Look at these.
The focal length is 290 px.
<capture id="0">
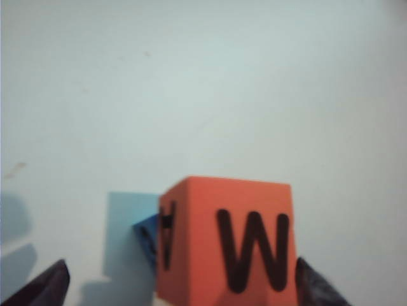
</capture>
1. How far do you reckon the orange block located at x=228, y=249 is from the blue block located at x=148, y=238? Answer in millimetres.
78 mm
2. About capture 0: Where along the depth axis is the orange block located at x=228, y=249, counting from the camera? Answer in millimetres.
111 mm
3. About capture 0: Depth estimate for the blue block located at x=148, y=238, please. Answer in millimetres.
174 mm
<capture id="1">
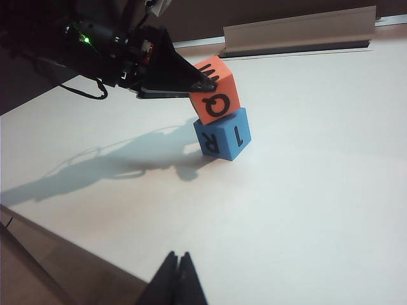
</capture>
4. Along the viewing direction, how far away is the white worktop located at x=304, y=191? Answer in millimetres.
294 mm
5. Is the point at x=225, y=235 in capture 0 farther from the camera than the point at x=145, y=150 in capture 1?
no
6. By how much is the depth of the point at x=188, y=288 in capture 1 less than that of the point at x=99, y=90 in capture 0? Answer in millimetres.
131 mm
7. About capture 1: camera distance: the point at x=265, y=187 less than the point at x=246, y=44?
yes
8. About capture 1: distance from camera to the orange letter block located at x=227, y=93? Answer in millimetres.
341 mm
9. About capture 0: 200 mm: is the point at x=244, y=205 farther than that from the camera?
no
